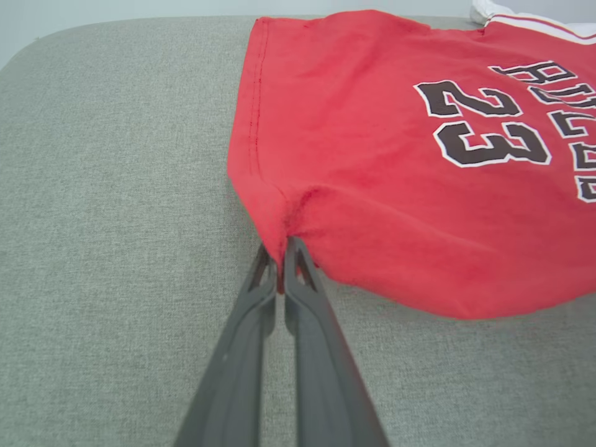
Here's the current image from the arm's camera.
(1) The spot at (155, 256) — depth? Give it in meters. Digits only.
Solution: 0.165
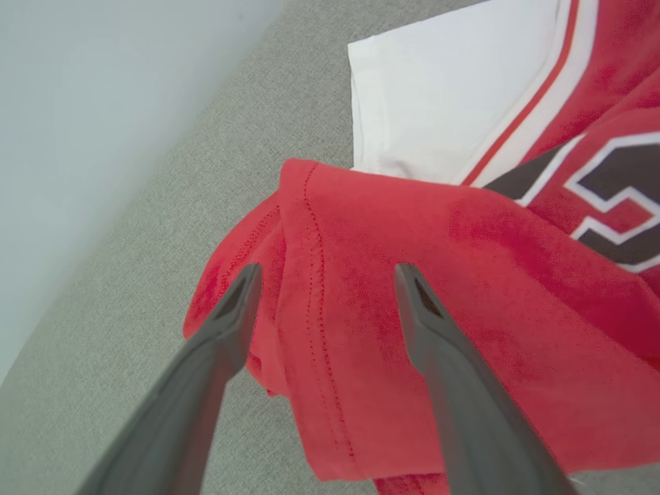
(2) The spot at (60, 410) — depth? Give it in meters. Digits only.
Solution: 0.270
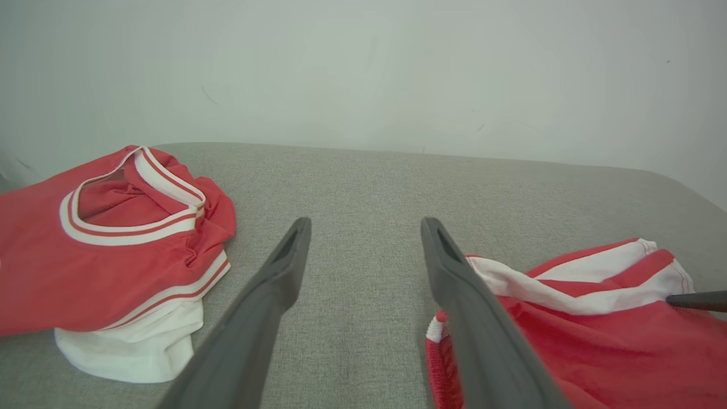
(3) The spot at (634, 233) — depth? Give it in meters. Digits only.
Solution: 0.335
